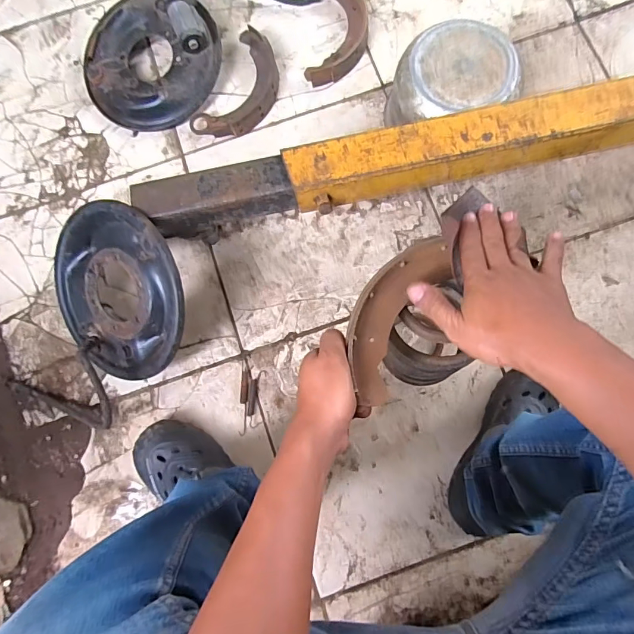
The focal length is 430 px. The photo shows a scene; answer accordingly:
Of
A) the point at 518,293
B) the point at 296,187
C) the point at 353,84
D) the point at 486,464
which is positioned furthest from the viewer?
the point at 353,84

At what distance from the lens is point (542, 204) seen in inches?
29.02

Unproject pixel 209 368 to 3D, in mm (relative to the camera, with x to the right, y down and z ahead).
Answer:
(-182, 90, 744)

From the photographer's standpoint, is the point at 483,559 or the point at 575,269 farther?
the point at 575,269

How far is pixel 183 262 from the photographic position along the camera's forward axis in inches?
31.03

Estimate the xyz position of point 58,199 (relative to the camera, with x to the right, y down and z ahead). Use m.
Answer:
(-0.485, -0.220, 0.844)

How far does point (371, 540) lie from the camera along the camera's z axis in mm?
651

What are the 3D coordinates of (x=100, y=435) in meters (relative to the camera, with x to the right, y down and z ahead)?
(-0.364, 0.202, 0.740)

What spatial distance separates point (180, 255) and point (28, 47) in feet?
1.798

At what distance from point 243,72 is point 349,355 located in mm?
723

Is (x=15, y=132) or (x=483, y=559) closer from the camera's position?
(x=483, y=559)

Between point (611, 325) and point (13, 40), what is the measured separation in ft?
4.097

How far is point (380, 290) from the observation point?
40.0 centimetres

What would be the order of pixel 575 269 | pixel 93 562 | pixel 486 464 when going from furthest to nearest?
pixel 575 269 → pixel 486 464 → pixel 93 562

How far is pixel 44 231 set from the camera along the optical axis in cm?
83.3

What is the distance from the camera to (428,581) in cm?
62.6

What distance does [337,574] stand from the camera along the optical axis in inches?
25.37

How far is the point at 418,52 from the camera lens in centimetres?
67.7

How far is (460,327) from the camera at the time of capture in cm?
34.3

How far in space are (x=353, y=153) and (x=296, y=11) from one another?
462mm

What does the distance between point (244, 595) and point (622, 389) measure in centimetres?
27.4

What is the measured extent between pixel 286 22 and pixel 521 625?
1.010 metres

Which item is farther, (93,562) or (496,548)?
(496,548)
